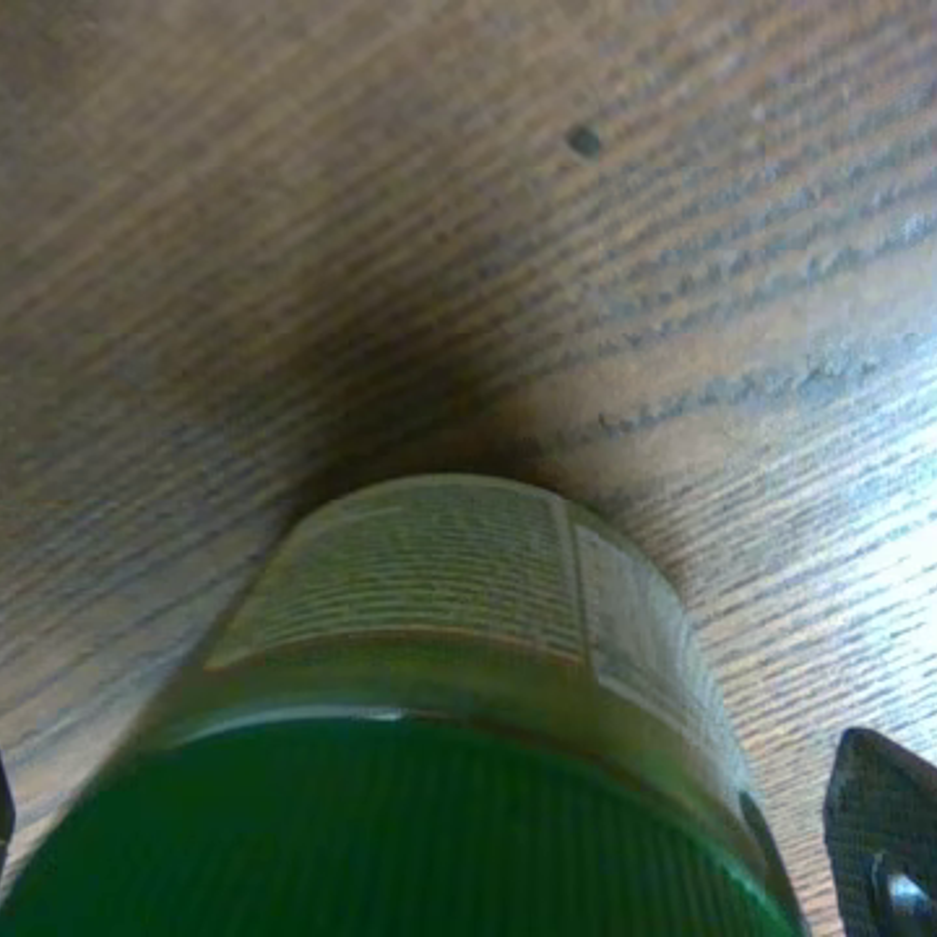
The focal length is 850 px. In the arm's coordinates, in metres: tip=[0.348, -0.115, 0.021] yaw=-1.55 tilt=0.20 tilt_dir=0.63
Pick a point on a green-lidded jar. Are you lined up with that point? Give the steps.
Green-lidded jar: pixel (428, 758)
Spot straight below the gripper: (449, 646)
Error right in the picture ≈ 0.004 m
Error up in the picture ≈ 0.024 m (as if seen from straight overhead; perspective puts the point's pixel below the landing spot)
Picture right, in the arm's axes = (cos(yaw), sin(yaw)) = (cos(-1.55), sin(-1.55)) = (0.021, -1.000)
Picture up, in the arm's axes = (-sin(yaw), cos(yaw)) = (1.000, 0.021)
Move = error right × picture right + error up × picture up = 0.004 × (0.021, -1.000) + 0.024 × (1.000, 0.021) = (0.024, -0.003) m
Target = tip + move = (0.348, -0.115) + (0.024, -0.003) = (0.372, -0.118) m
Distance to move = √(0.024² + (-0.003)²) = 0.024 m
Lined up (within 0.02 m)? 0.024 ≥ 0.02, so no
